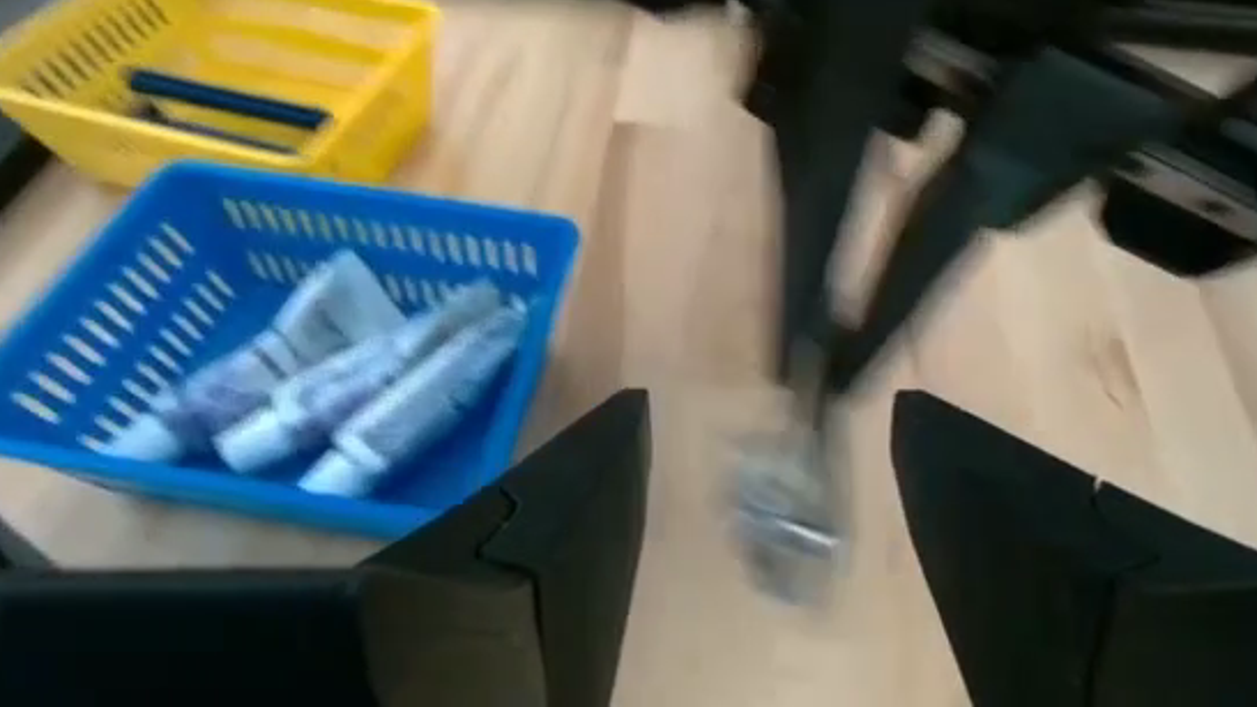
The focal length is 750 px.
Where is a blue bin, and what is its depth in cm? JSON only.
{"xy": [173, 291], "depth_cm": 26.3}
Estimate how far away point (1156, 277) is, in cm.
33.8
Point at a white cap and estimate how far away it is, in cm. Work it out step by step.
Position in the image: (341, 477)
Opposite edges: (313, 466), (365, 494)
Apparent size = sqrt((365 - 313)**2 + (494 - 466)**2) = 59 px
True size ~ 1.9 cm
Depth = focal length * true size / apparent size = 750 * 1.9 / 59 = 24.2 cm
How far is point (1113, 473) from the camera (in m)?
0.274
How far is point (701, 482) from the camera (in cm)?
26.2
